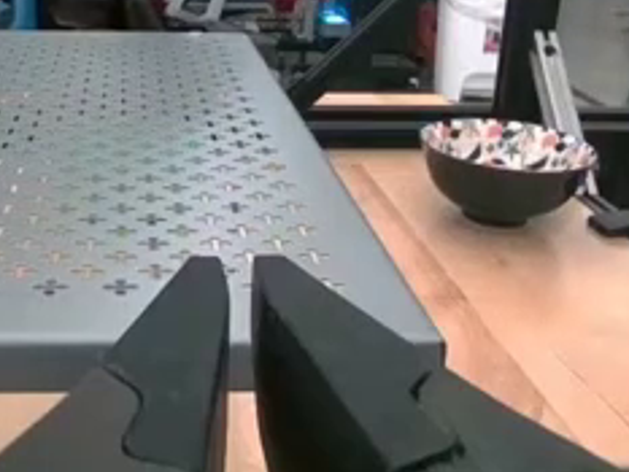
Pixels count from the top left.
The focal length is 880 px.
<question>From the camera, how far is the point at (489, 341)? Round it.</question>
<answer>51 centimetres.</answer>
<question>From the camera, how far is the point at (157, 368)? Round it.</question>
<answer>7 centimetres.</answer>
<question>From the camera, how far is the point at (95, 341)? Round it.</question>
<answer>18 centimetres.</answer>
<question>From the camera, how far is the point at (422, 389)? Round it.</question>
<answer>7 centimetres.</answer>
<question>From the camera, how far is the point at (435, 457)? Round it.</question>
<answer>6 centimetres.</answer>
